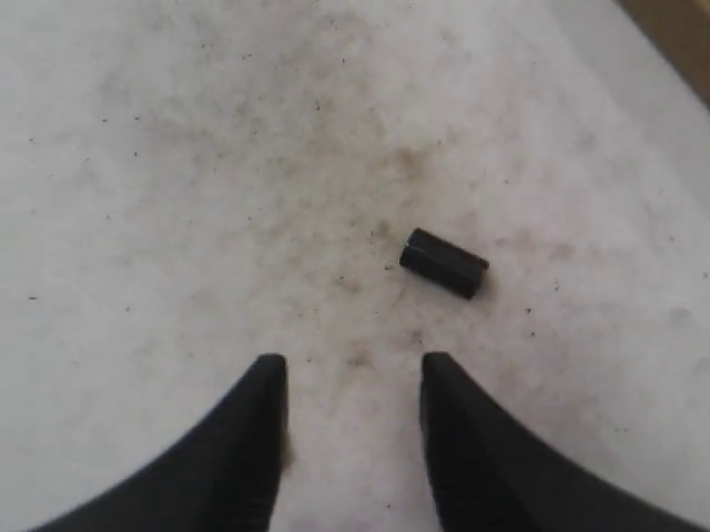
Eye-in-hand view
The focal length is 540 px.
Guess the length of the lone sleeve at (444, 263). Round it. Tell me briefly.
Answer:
Around 3 cm, longest side.
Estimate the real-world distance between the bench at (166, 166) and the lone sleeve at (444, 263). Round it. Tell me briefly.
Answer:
About 13 cm apart.
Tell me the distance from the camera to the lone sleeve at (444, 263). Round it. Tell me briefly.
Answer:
Looks like 21 cm.
